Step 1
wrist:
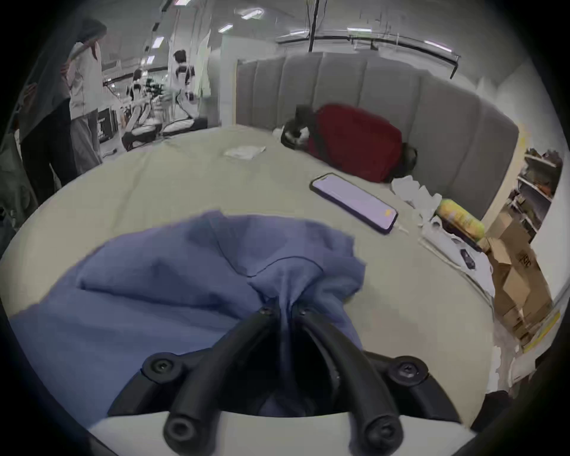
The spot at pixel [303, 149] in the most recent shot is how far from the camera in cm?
around 41.6 cm
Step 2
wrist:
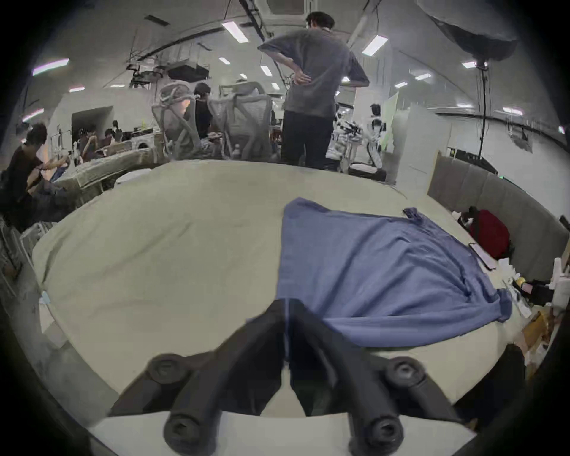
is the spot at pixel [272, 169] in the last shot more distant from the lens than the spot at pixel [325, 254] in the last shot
yes
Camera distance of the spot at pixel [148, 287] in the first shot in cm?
around 10.3 cm
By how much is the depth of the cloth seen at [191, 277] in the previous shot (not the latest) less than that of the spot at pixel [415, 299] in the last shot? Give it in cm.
10.0 cm
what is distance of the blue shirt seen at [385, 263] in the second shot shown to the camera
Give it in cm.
around 29.2 cm
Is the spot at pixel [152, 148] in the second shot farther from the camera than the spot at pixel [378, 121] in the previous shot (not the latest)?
yes
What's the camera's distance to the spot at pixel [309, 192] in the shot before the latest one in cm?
around 25.0 cm
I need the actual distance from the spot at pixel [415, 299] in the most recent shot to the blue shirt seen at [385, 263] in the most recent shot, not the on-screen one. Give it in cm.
around 9.8 cm
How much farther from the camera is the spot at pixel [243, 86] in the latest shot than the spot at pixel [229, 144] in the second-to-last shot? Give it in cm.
42.7 cm
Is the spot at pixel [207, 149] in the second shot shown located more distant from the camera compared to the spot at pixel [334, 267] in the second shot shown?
yes
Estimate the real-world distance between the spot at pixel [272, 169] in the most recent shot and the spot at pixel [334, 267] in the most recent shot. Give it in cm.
around 72.6 cm
